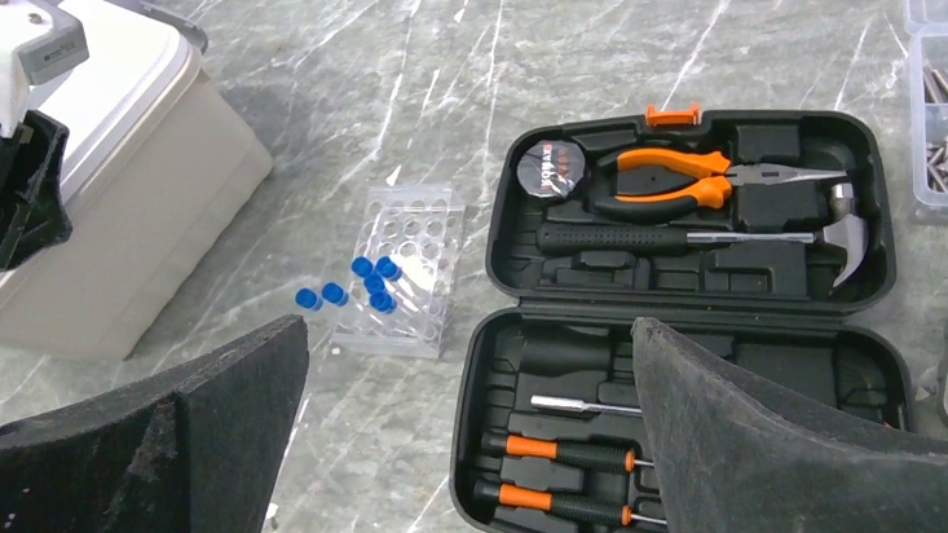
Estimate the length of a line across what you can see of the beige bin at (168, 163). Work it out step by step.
Real span ≈ 27.1 cm
Edge pixels: (34, 349), (187, 42)
Span in the image = √((187 - 34)² + (349 - 42)²) = 343 px
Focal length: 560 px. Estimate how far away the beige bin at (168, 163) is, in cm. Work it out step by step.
Depth = focal length · real span / span in the image = 560 · 27.1 / 343 = 44.2 cm
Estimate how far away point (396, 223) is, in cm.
48.6
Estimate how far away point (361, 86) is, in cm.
57.7
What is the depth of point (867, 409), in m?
0.315
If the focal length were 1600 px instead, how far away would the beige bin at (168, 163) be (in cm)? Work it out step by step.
Depth = focal length · real span / span in the image = 1600 · 27.1 / 343 = 126.4 cm
